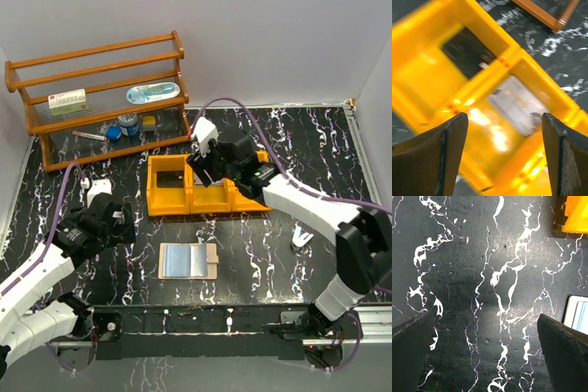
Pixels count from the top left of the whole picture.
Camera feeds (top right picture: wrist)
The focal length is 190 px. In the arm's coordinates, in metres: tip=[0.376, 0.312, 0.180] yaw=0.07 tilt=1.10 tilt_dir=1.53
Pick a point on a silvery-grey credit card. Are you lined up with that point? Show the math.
Silvery-grey credit card: pixel (518, 103)
Where the gripper would land, going straight down: (485, 126)
Gap right in the picture ≈ 0.053 m
Gap up in the picture ≈ 0.036 m
Picture right, in the arm's axes = (cos(yaw), sin(yaw)) = (cos(0.07), sin(0.07)) = (0.998, 0.070)
Picture up, in the arm's axes = (-sin(yaw), cos(yaw)) = (-0.070, 0.998)
Move = gap right × picture right + gap up × picture up = 0.053 × (0.998, 0.070) + 0.036 × (-0.070, 0.998) = (0.050, 0.040) m
Target = tip + move = (0.376, 0.312) + (0.050, 0.040) = (0.426, 0.352) m
Length of the move = √(0.050² + 0.040²) = 0.064 m
Lined up (within 0.02 m)? 0.064 ≥ 0.02, so no
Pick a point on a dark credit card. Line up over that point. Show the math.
Dark credit card: pixel (468, 54)
Where the gripper would land, going straight down: (485, 126)
Gap right in the picture ≈ -0.032 m
Gap up in the picture ≈ 0.117 m
Picture right, in the arm's axes = (cos(yaw), sin(yaw)) = (cos(0.07), sin(0.07)) = (0.998, 0.070)
Picture up, in the arm's axes = (-sin(yaw), cos(yaw)) = (-0.070, 0.998)
Move = gap right × picture right + gap up × picture up = -0.032 × (0.998, 0.070) + 0.117 × (-0.070, 0.998) = (-0.040, 0.115) m
Target = tip + move = (0.376, 0.312) + (-0.040, 0.115) = (0.336, 0.427) m
Length of the move = √((-0.040)² + 0.115²) = 0.122 m
Lined up before moving (within 0.02 m)? 0.122 ≥ 0.02, so no
